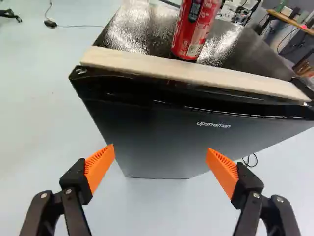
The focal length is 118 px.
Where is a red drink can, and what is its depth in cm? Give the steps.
Position in the image: (196, 29)
Edges: (176, 23), (208, 31)
Size in the image = sqrt((208 - 176)^2 + (31 - 23)^2) = 33 px
Physical size ≈ 5.4 cm
Distance = focal length * physical size / size in the image = 118 * 5.4 / 33 = 19.3 cm
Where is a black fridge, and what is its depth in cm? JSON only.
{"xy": [162, 128], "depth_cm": 25.5}
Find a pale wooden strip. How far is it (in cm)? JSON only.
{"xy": [191, 71], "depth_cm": 21.1}
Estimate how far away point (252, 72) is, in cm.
25.5
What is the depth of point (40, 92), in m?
1.016
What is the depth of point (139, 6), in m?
0.381
